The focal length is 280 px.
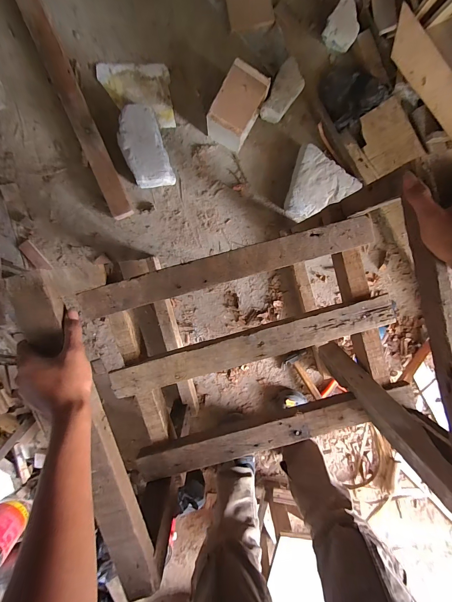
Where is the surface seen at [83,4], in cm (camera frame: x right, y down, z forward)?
(-40.4, -84.0, 79.2)

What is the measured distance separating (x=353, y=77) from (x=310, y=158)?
0.926 ft

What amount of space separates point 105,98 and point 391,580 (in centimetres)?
126.1

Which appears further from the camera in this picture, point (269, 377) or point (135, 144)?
point (269, 377)

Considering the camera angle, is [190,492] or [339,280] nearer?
[339,280]

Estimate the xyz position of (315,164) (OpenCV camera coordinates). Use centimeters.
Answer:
(25.6, -38.9, 79.8)

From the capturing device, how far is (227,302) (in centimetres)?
90.7

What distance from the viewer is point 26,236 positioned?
85.4 centimetres

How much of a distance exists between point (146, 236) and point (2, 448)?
79.6cm

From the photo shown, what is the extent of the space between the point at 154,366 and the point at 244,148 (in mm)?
685

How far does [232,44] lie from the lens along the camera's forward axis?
2.655ft

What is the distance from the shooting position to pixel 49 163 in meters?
0.835

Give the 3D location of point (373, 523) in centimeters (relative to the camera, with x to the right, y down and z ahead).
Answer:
(55.6, 84.0, 105.8)

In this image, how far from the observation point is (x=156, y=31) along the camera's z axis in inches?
31.39

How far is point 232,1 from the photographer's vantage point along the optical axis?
30.72 inches

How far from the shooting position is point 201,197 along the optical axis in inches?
33.99

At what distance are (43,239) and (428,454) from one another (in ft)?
3.454

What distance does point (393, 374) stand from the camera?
953 millimetres

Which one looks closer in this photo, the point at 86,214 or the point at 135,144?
the point at 135,144

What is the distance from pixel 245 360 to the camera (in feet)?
1.830

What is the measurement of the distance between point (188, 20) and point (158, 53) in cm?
12.0
